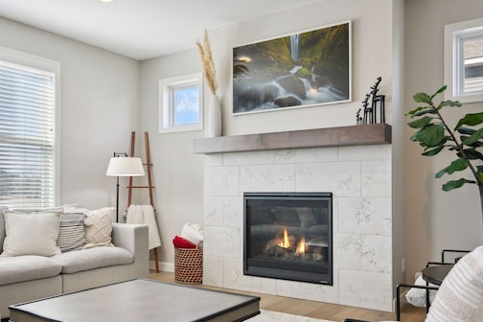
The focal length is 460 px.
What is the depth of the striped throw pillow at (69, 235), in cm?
444.5
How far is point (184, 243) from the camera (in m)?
5.20
